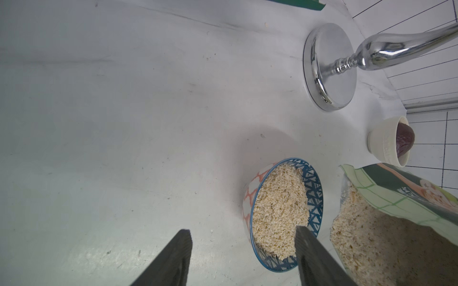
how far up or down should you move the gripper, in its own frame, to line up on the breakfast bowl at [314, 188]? 0.055 m down
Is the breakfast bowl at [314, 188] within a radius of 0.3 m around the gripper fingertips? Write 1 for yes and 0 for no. 1
